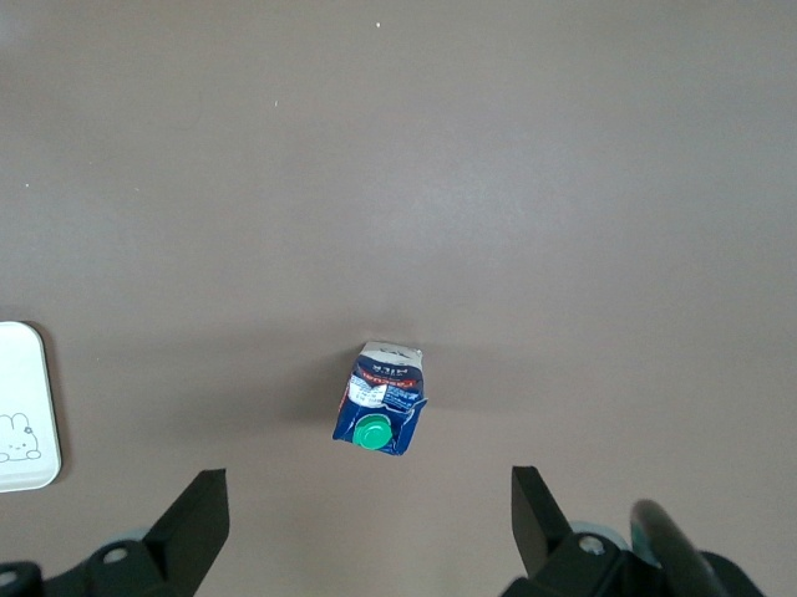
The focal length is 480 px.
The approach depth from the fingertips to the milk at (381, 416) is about 25.8 cm.
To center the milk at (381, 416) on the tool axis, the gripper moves 0.4 cm left and 7.3 cm down.
